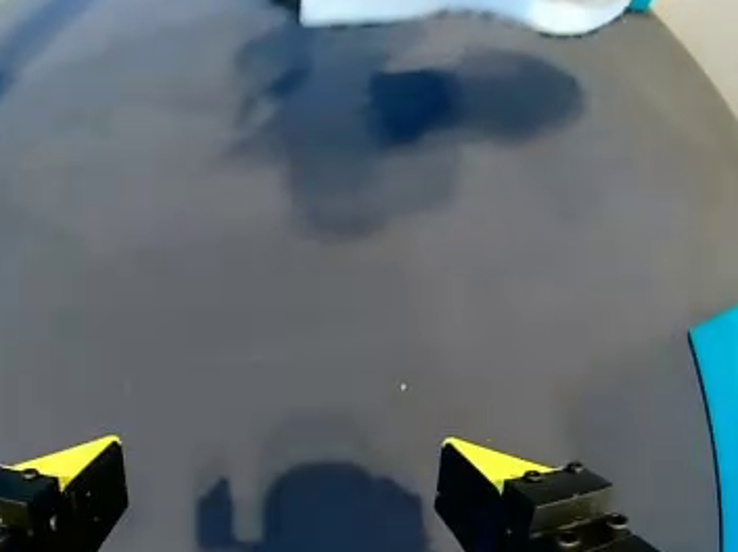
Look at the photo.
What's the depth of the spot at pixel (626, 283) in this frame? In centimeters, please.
Roughly 29.7 cm.

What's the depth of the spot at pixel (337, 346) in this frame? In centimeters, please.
Roughly 25.8 cm.

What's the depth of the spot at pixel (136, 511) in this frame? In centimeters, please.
Roughly 20.6 cm.

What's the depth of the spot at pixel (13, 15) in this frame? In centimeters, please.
Roughly 37.7 cm.

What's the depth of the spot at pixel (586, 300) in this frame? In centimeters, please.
Roughly 28.8 cm.

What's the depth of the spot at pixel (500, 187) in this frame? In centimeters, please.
Roughly 31.4 cm.

